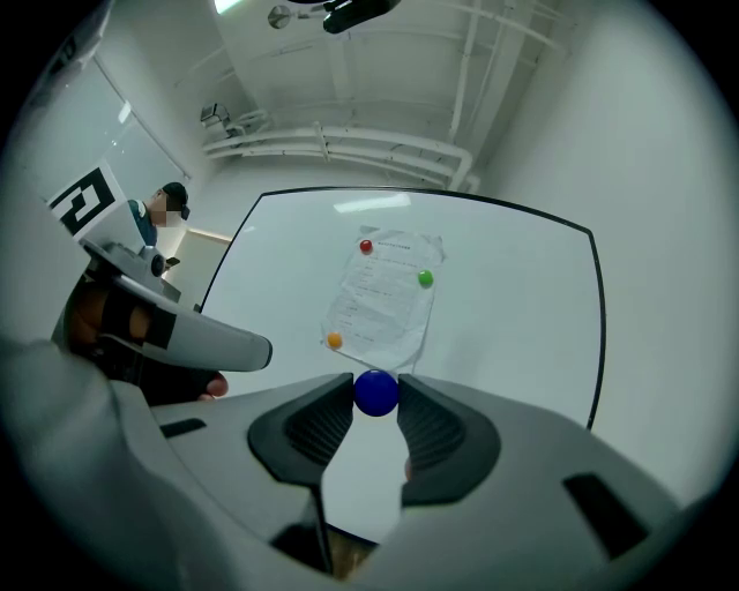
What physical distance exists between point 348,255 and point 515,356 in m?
0.409

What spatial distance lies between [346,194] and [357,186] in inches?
1.72

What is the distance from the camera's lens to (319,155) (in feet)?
4.685

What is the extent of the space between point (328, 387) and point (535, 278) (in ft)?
1.392

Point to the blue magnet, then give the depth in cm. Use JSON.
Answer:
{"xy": [377, 391], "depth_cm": 10.8}

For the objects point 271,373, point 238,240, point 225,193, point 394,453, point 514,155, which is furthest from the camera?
point 225,193

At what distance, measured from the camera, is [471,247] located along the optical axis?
344 millimetres

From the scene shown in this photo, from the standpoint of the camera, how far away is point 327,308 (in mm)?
373

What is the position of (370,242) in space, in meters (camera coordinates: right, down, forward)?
(-0.008, -0.113, 0.396)

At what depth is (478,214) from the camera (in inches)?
14.43

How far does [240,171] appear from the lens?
5.724 ft

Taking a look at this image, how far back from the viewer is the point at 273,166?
65.64 inches

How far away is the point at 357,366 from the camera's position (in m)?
0.320

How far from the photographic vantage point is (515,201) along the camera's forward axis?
1.008 metres

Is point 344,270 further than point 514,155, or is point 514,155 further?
point 514,155

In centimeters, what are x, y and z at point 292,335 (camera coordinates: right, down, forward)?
(-18.5, 10.0, 37.1)

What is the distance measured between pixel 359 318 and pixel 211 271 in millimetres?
1984

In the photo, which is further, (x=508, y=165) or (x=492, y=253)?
(x=508, y=165)
